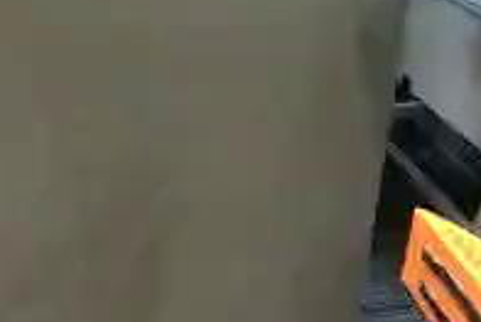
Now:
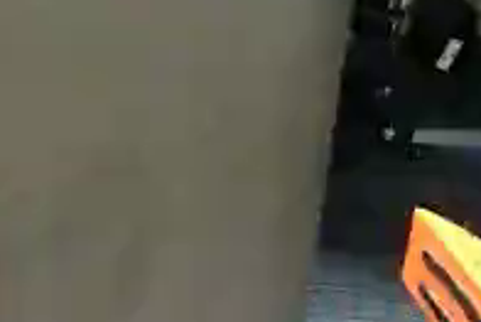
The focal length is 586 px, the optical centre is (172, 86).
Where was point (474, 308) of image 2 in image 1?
on the gripper
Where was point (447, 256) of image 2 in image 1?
on the gripper
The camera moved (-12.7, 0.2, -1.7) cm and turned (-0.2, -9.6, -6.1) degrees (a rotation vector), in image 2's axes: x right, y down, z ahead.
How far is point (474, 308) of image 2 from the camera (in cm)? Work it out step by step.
In image 1: it moves with the camera, so can't triangulate
Estimated depth ≈ 14.1 cm
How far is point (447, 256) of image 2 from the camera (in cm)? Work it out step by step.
In image 1: it moves with the camera, so can't triangulate
Estimated depth ≈ 15.4 cm
